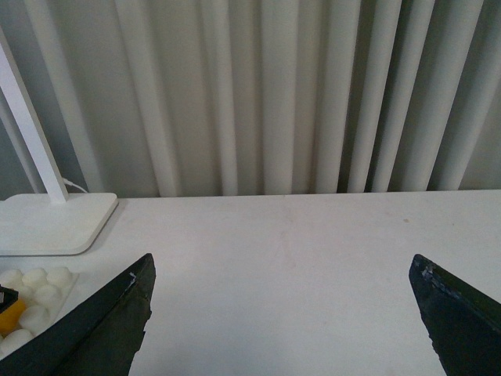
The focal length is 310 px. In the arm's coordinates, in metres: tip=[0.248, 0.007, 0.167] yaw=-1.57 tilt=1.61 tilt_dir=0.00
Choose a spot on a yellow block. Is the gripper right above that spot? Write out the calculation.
Yellow block: at (12, 316)
Going straight down, the gripper lands: below the picture
Gap right in the picture ~ -0.282 m
Gap up in the picture ~ 0.162 m
Picture right, in the arm's axes = (cos(yaw), sin(yaw)) = (cos(-1.57), sin(-1.57)) = (0.001, -1.000)
Picture up, in the arm's axes = (-sin(yaw), cos(yaw)) = (1.000, 0.001)
Move = gap right * picture right + gap up * picture up = -0.282 * (0.001, -1.000) + 0.162 * (1.000, 0.001) = (0.162, 0.282) m
New position = tip + move = (0.248, 0.007) + (0.162, 0.282) = (0.410, 0.289) m
Length of the move = sqrt(0.162**2 + 0.282**2) = 0.325 m
Lined up (within 0.02 m)? 0.325 >= 0.02, so no
